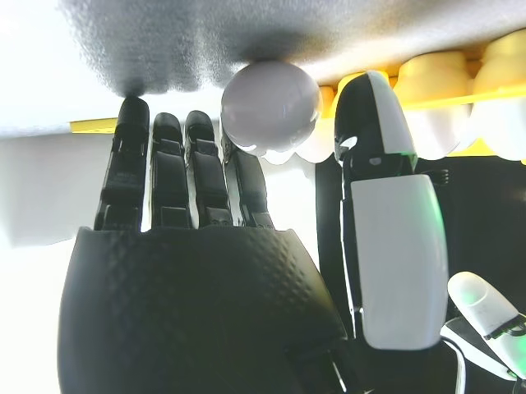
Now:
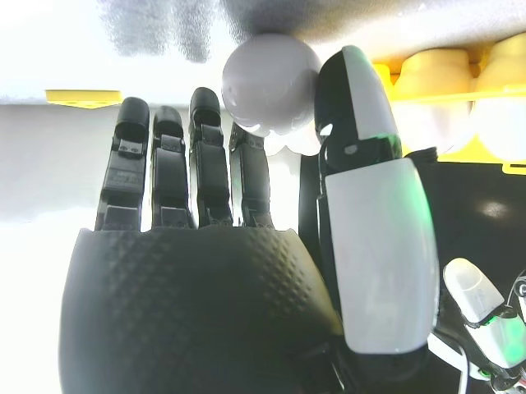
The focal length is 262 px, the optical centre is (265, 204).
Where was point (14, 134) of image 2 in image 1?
[45, 161]
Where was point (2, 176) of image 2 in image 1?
[37, 201]
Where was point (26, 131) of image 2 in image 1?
[56, 158]
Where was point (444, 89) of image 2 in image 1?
[440, 93]
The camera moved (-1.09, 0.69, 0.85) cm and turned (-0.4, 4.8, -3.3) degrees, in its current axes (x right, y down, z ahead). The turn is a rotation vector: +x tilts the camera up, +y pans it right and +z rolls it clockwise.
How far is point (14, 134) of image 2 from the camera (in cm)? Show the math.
In image 1: (45, 161)
Lens distortion: too large to triangulate
Estimated depth ≈ 25.0 cm
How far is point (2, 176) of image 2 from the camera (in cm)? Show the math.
In image 1: (37, 201)
Lens distortion: too large to triangulate
Estimated depth ≈ 25.1 cm
